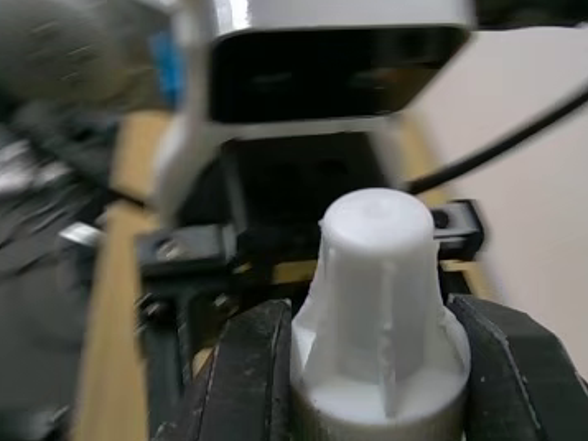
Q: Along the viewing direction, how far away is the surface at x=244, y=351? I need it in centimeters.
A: Around 8.1 centimeters.
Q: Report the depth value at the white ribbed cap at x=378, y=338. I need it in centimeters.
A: Around 7.9 centimeters.
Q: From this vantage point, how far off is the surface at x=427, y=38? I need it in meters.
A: Around 0.109 meters.
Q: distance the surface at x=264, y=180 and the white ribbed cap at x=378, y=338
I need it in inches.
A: Around 2.8 inches.
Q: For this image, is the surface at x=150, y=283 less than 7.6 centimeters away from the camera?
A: No.
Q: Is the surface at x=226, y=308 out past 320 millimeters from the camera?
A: No.
